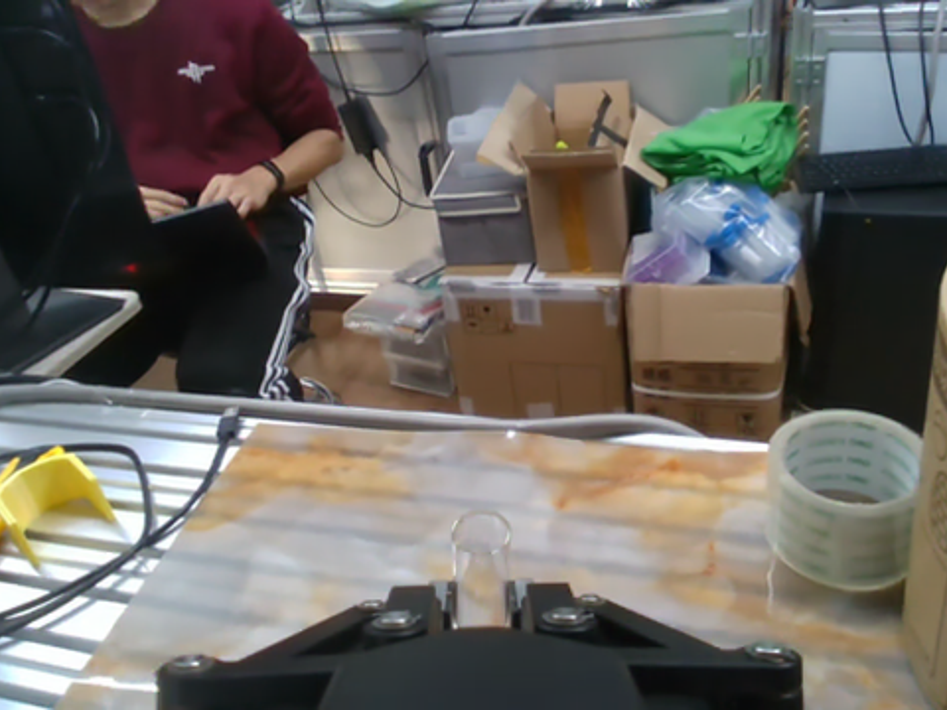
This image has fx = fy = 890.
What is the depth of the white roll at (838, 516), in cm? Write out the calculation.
Real size ≈ 11.1 cm
Edges: (831, 586), (849, 410)
Apparent size = √((849 - 831)² + (586 - 410)²) = 177 px
Depth = focal length · real size / apparent size = 890 · 11.1 / 177 = 55.8 cm
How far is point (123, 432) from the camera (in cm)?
75.2
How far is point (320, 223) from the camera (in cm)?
241.5
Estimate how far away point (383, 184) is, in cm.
227.7
